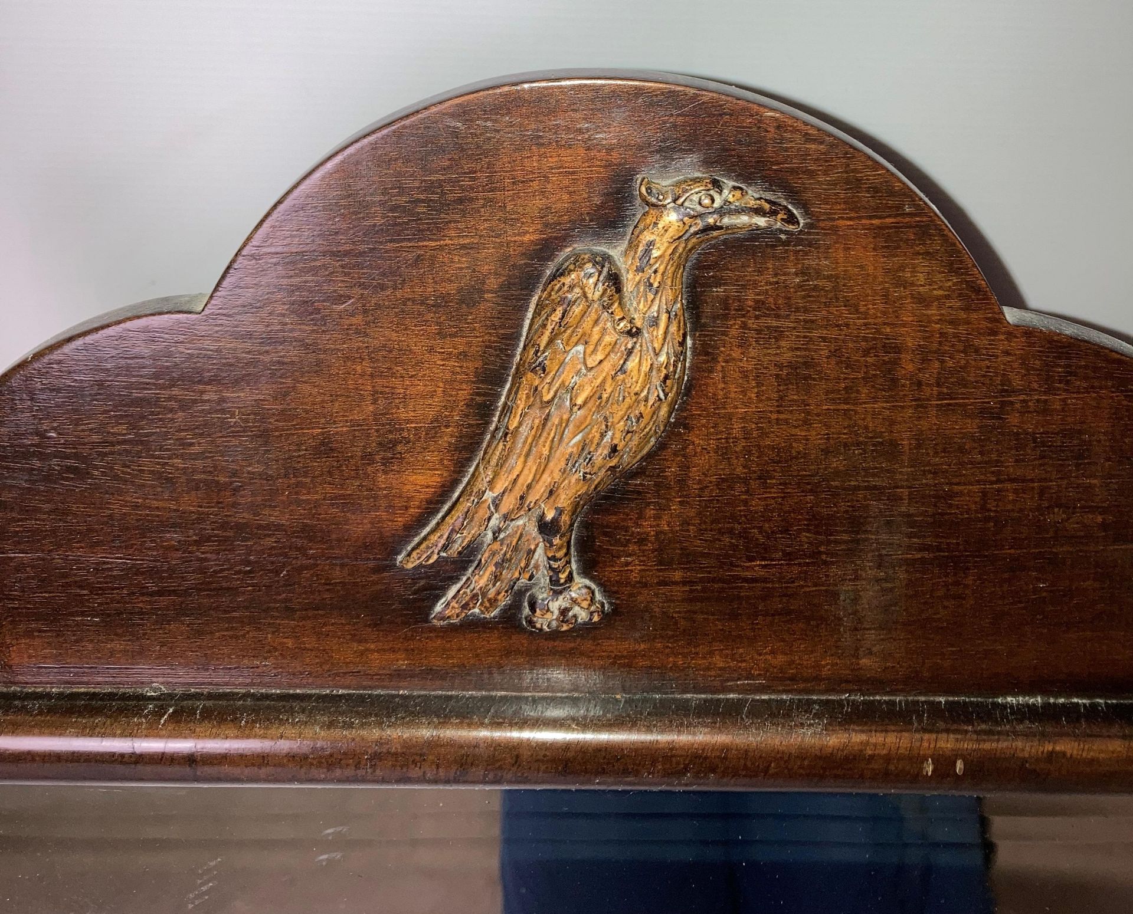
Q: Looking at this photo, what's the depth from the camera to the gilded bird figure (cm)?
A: 33 centimeters
